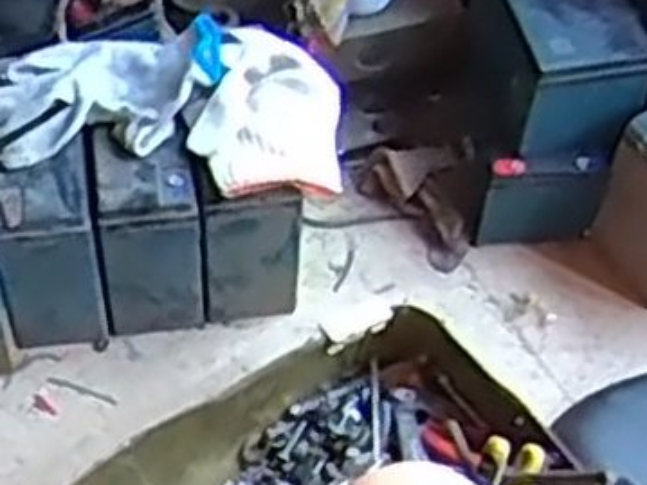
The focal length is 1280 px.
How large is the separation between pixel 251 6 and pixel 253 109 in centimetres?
13.2

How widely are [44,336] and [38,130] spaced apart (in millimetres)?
190

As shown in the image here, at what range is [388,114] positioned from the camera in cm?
115.1

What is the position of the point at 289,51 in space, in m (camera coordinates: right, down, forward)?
(-0.026, -0.145, 0.970)

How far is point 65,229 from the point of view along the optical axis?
3.038 feet

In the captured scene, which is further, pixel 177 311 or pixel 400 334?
pixel 177 311

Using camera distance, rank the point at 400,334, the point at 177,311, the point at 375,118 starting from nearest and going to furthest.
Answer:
the point at 400,334, the point at 177,311, the point at 375,118

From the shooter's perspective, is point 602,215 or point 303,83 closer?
point 303,83

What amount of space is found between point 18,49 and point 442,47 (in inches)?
14.12

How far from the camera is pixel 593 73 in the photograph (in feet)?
3.202

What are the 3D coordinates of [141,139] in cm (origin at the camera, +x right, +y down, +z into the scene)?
(-13.6, -7.7, 94.7)

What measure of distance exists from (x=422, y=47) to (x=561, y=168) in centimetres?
16.4

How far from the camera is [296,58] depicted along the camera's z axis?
967 millimetres

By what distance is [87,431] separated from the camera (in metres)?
0.997

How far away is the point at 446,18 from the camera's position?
3.606 ft

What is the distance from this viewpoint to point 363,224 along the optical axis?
1.123 metres

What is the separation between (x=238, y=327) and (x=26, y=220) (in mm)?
214

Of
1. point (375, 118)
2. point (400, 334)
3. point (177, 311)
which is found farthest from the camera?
point (375, 118)

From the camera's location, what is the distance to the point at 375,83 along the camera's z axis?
1146 millimetres

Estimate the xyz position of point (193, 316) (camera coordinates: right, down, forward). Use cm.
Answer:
(-10.6, 6.0, 104.1)

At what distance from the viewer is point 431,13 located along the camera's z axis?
109.0 cm

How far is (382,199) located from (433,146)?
6.4 centimetres
